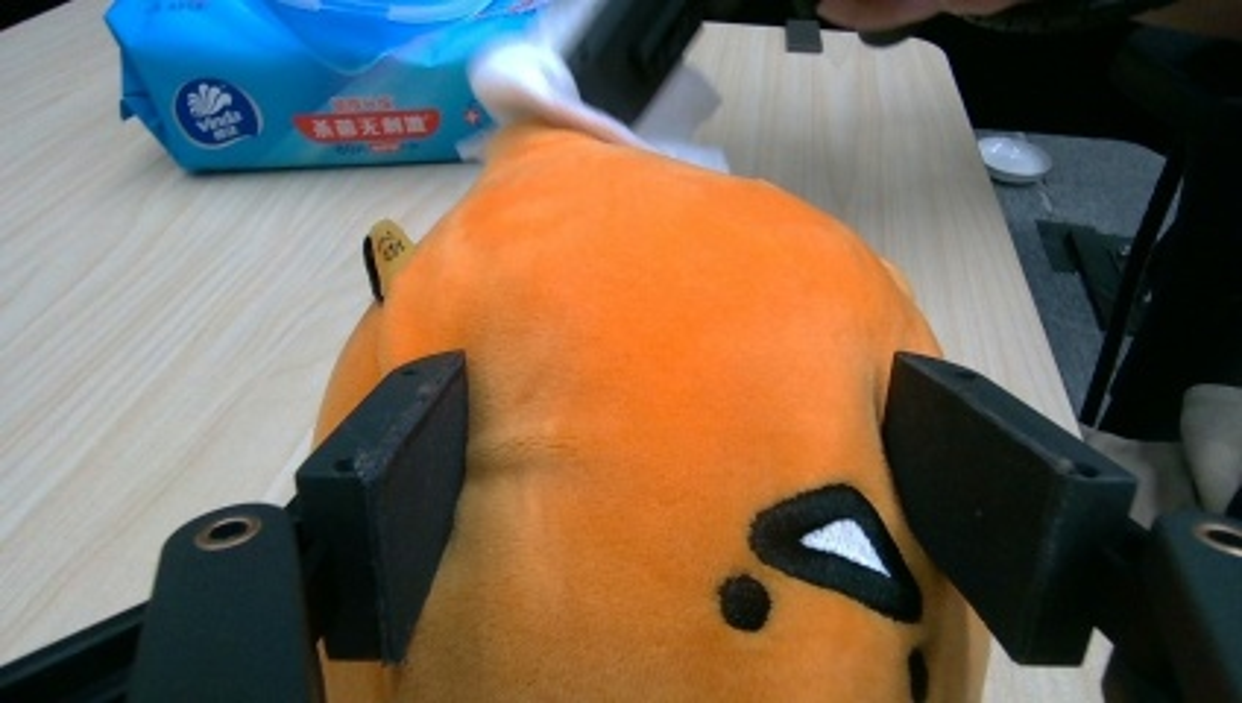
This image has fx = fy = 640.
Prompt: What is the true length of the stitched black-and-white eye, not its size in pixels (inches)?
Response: 0.7 inches

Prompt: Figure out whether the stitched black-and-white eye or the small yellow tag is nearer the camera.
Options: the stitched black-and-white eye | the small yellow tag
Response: the stitched black-and-white eye

